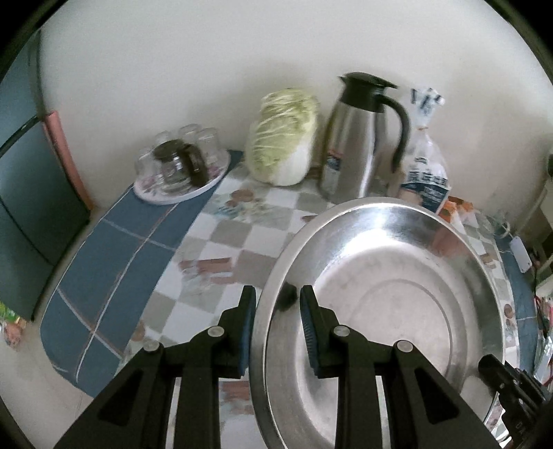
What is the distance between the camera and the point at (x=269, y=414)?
Somewhere near 6.9 centimeters.
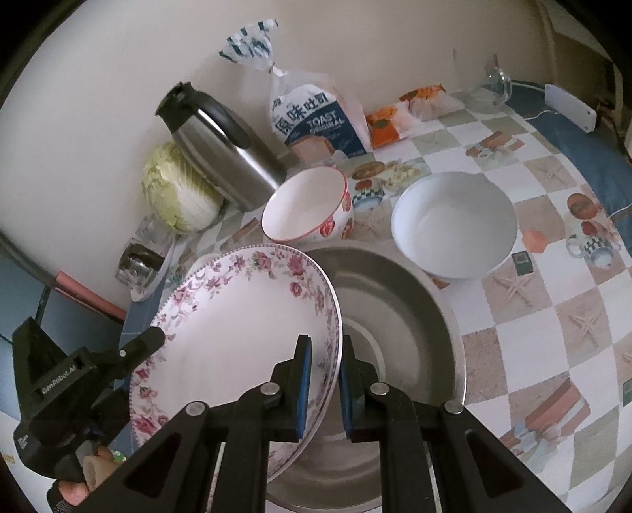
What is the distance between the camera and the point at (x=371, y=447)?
Somewhere near 14.1 centimeters.
